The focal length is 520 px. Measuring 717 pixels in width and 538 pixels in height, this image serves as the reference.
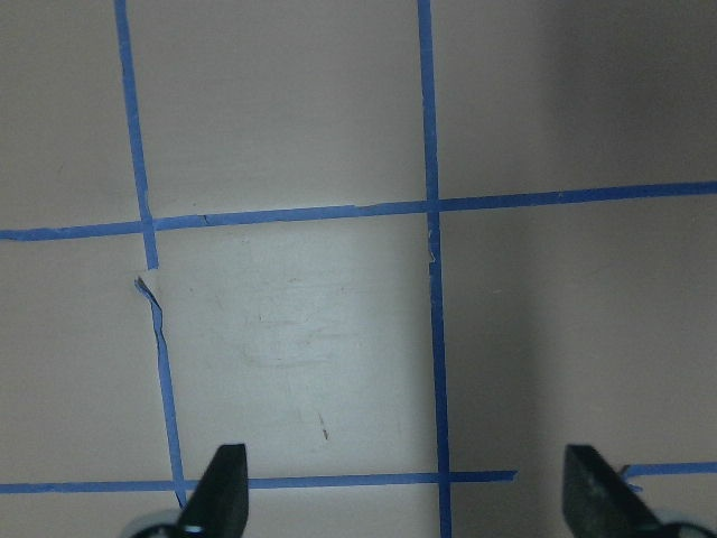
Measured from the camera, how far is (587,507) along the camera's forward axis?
12.9 cm

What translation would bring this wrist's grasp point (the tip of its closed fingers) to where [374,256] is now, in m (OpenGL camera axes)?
(-0.001, 0.070, -0.275)

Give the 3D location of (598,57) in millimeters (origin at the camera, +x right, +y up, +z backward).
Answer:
(184, 165, -402)

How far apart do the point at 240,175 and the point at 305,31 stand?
0.125m

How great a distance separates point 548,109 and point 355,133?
0.153m

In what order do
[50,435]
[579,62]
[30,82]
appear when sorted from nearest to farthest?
[579,62] < [30,82] < [50,435]

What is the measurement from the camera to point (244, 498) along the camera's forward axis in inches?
5.63

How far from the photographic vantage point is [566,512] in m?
0.144

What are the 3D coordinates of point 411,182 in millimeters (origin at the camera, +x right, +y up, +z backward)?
(41, 73, -424)

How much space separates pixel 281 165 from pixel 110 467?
32.1 centimetres

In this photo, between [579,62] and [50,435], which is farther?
[50,435]

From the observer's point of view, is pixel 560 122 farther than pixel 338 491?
No

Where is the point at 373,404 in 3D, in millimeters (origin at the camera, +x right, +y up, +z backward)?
(11, -117, -456)

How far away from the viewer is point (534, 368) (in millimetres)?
443

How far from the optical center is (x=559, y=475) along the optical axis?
0.456 meters

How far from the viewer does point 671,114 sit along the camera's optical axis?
1.330 ft

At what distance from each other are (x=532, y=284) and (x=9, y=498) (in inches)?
20.53

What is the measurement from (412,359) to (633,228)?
21.0 cm

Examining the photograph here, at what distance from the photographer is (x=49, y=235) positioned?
44.9 cm

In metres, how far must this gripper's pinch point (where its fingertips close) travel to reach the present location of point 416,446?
0.317

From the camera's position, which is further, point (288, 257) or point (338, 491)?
point (338, 491)

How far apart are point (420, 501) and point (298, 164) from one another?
1.036ft

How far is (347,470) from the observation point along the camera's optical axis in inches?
18.39

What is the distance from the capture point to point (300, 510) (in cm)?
47.6

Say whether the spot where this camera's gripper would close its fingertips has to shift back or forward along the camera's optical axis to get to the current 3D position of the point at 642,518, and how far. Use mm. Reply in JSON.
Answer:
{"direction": "back", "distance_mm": 51}

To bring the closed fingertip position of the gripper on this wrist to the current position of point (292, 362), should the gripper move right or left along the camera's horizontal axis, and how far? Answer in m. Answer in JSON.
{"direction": "left", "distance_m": 0.072}

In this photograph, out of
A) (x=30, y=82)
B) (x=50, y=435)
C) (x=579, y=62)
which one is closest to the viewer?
(x=579, y=62)
